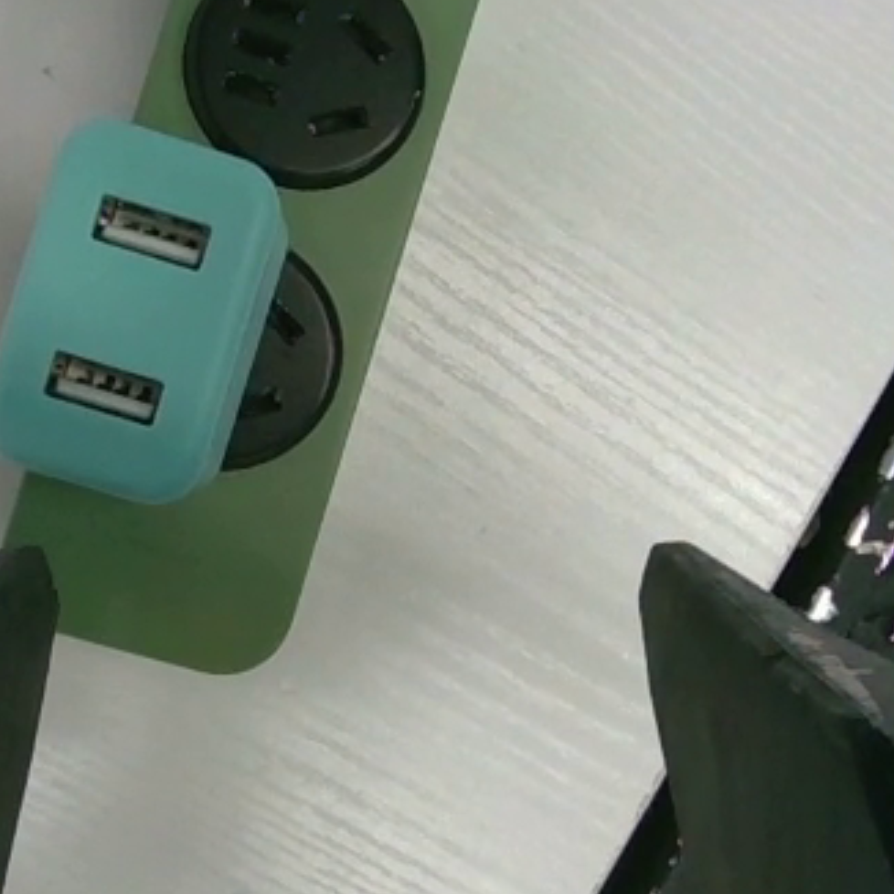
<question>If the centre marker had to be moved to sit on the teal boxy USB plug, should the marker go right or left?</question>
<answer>left</answer>
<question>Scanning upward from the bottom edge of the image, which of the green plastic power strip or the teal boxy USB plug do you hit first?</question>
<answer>the green plastic power strip</answer>
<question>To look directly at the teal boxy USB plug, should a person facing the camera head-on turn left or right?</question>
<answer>right</answer>
